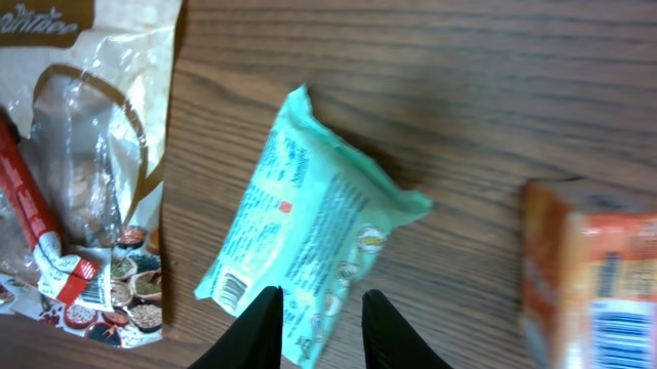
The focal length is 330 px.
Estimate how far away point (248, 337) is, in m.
0.07
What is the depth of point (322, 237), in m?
0.14
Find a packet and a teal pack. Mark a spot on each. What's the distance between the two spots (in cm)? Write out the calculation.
Packet: at (87, 49), depth ≈ 16.8 cm
Teal pack: at (324, 205), depth ≈ 13.8 cm
Gap in the image plane ≈ 14.4 cm
Depth gap = 16.8 − 13.8 = 3.0 cm
Total distance = √(gap in the image plane² + depth gap²) = √(14.4² + 3.0²) = 14.7 cm
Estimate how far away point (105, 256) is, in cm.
18.3
